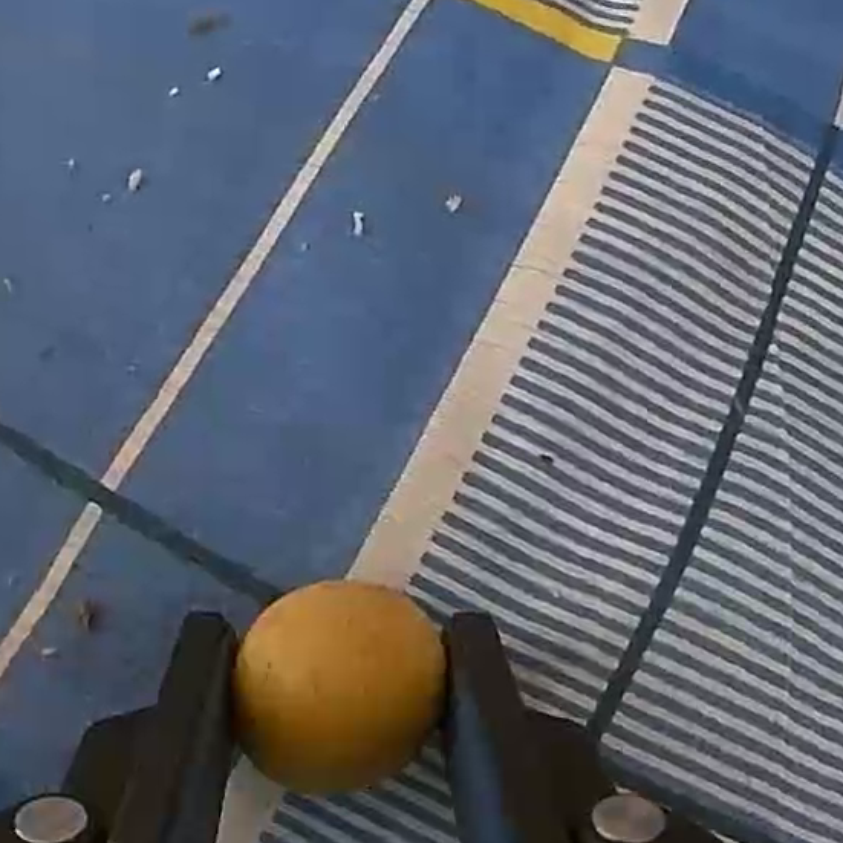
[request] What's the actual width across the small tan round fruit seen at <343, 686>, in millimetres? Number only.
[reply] 25
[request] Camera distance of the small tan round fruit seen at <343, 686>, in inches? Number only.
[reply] 4.1
